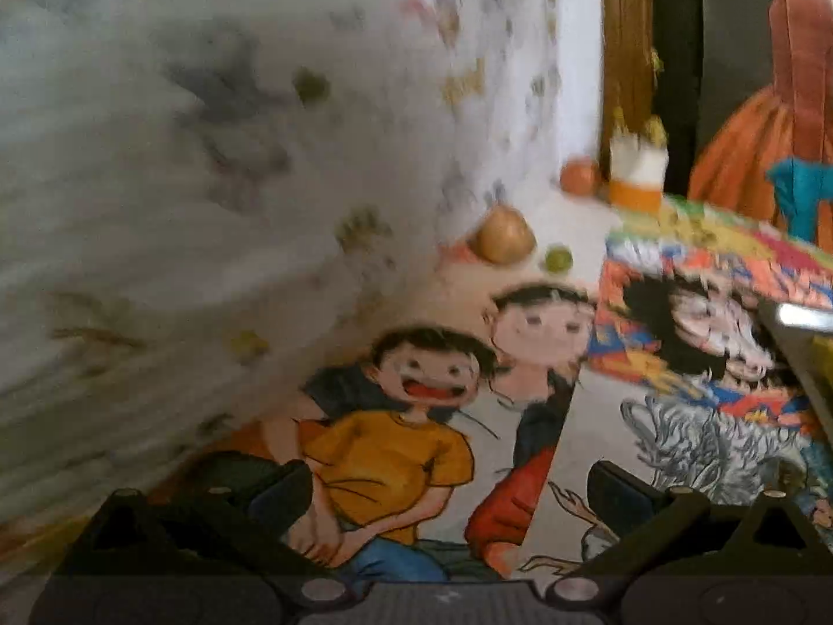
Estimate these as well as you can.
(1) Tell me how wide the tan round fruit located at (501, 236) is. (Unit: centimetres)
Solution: It measures about 4.9 centimetres.
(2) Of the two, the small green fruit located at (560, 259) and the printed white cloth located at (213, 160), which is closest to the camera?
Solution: Going with the printed white cloth.
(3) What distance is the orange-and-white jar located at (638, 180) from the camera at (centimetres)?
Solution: That's 50.8 centimetres.
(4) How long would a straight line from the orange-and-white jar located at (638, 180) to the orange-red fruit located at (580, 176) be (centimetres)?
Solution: Straight line: 9.0 centimetres.
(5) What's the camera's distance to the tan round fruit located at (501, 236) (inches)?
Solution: Maybe 13.9 inches.
